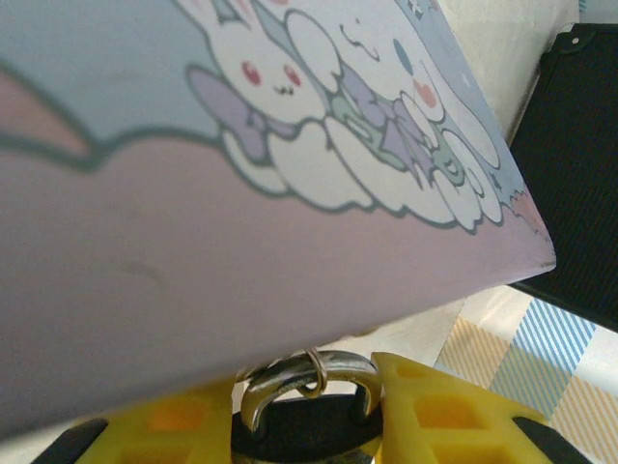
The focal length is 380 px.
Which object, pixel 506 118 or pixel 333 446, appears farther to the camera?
pixel 506 118

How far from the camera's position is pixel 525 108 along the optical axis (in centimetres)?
44.9

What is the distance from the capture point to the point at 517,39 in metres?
0.376

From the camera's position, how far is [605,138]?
1.269 ft

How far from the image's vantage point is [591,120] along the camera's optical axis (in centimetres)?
39.6

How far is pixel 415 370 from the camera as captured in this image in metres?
0.079

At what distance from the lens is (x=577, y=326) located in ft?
1.818

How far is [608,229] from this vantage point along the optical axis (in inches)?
14.93

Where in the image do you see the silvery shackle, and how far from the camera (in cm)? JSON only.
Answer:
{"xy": [259, 389], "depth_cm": 6.8}

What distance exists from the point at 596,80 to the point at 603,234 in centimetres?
16.3

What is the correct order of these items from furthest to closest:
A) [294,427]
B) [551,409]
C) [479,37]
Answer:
1. [551,409]
2. [479,37]
3. [294,427]

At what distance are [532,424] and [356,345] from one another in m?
0.319

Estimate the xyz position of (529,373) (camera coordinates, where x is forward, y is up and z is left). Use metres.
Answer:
(0.579, -0.216, -0.349)

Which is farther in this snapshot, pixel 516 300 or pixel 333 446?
pixel 516 300

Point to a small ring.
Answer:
(314,370)

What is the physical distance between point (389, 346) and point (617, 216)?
0.877ft

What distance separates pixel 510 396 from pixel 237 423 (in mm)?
656

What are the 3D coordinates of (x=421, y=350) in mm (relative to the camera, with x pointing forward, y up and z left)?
(527, -163, -164)

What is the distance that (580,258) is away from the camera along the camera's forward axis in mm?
392
